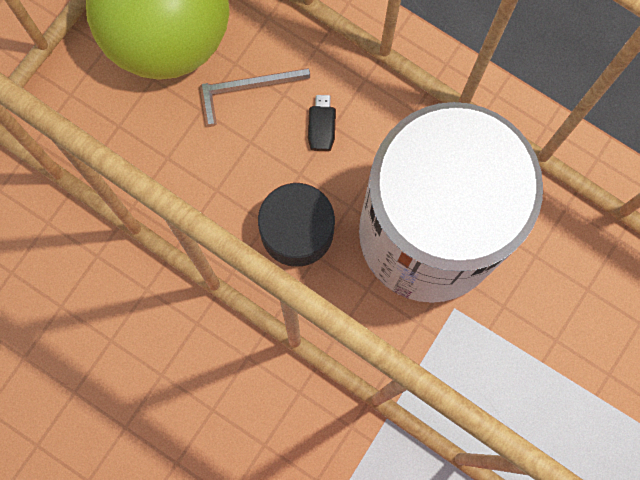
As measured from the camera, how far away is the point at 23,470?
1.728 feet

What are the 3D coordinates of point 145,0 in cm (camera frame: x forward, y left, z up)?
(50.4, 8.4, 11.5)

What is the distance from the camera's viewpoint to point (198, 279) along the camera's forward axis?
0.535m

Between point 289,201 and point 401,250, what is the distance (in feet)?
0.327

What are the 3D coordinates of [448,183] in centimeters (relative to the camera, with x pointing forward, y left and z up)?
(44.3, -5.4, 2.4)

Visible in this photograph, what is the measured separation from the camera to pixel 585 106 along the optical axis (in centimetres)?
45.9

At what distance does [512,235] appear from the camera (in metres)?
0.438

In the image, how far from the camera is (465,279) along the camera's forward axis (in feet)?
1.531

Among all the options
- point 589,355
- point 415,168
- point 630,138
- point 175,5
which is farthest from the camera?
point 630,138

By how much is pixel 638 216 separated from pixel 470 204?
0.144 meters

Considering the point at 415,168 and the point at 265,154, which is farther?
the point at 265,154

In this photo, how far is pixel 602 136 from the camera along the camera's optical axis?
56.2 centimetres

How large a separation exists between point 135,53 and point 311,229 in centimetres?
12.3

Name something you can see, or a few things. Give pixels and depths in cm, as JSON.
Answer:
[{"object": "hex key", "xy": [244, 84], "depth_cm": 56.0}, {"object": "plug", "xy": [321, 124], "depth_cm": 55.4}]

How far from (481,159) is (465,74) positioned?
136 millimetres

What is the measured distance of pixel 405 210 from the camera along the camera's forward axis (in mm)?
440

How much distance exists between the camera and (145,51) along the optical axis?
0.514m

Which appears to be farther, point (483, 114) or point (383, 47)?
point (383, 47)
